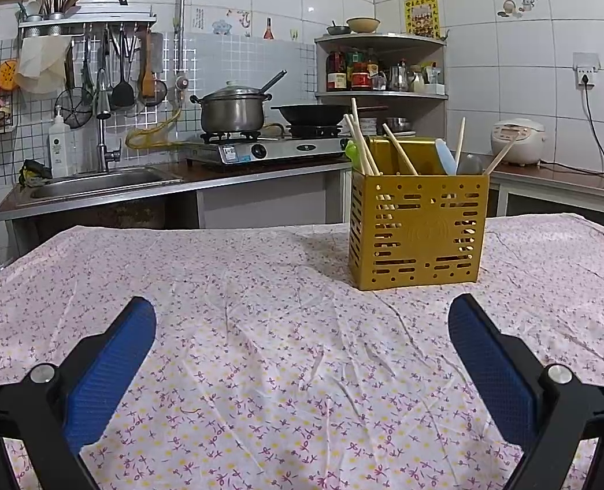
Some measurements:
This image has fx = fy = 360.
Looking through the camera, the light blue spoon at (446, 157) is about 383 millimeters away.
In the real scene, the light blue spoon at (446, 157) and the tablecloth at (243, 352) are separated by 304 millimeters, point to point.
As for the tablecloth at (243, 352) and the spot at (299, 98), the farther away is the spot at (299, 98).
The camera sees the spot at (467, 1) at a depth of 1462 millimeters.
